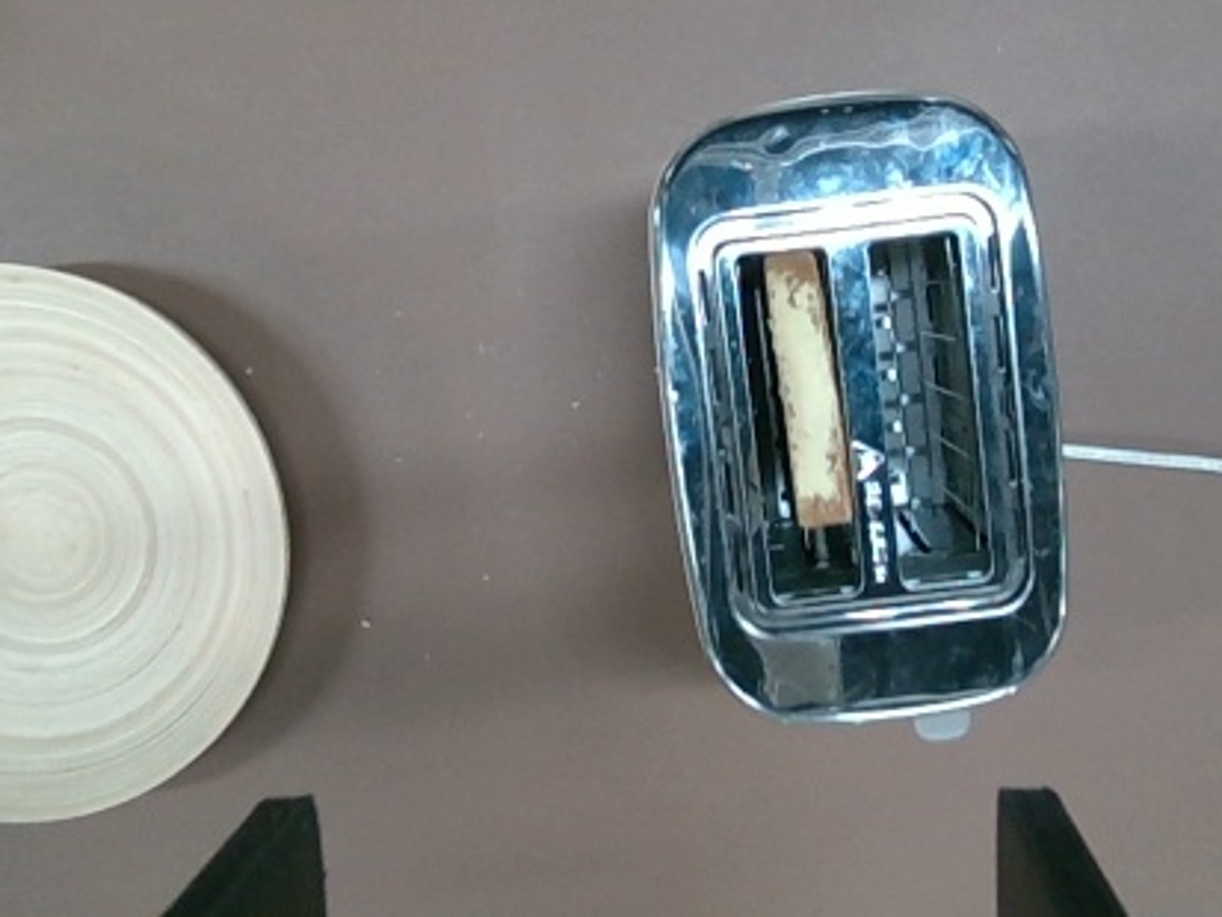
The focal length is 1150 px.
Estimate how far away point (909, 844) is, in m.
0.65
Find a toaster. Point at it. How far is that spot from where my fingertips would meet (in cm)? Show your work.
Where the fingertips would meet: pixel (662, 812), depth ≈ 16.4 cm
Toaster: pixel (859, 388), depth ≈ 45.4 cm
Ahead = object depth - fingertip depth = 45.4 - 16.4 = 29.0 cm
Right of the fingertips ≈ 5.9 cm
Down from the fingertips ≈ -6.2 cm
Straight-line distance = √(ahead² + right² + down²) = √(29.0² + 5.9² + (-6.2)²) = 30.2 cm
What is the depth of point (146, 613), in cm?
63.3
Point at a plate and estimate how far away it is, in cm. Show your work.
Position in the image: (36, 539)
Edges: (35, 270), (35, 820)
Apparent size = 820 - 270 = 550 px
Physical size ≈ 30.5 cm
Distance = focal length · physical size / apparent size = 1150 · 30.5 / 550 = 63.8 cm
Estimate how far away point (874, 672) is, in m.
0.46
